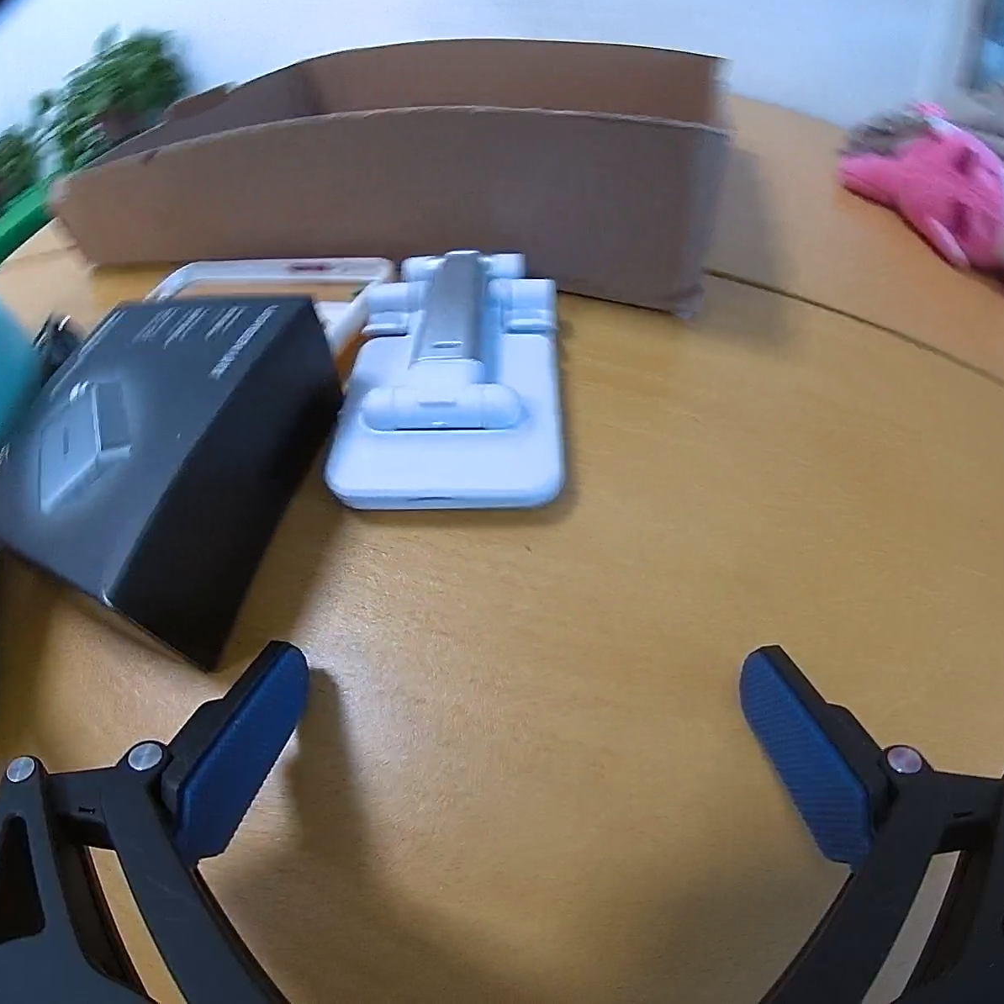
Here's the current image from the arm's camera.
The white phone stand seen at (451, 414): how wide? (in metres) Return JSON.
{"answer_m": 0.065}
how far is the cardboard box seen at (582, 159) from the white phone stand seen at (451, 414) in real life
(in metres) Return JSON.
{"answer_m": 0.087}
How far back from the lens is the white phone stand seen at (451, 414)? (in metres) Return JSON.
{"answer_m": 0.135}
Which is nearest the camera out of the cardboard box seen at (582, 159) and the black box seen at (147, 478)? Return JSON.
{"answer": "black box"}
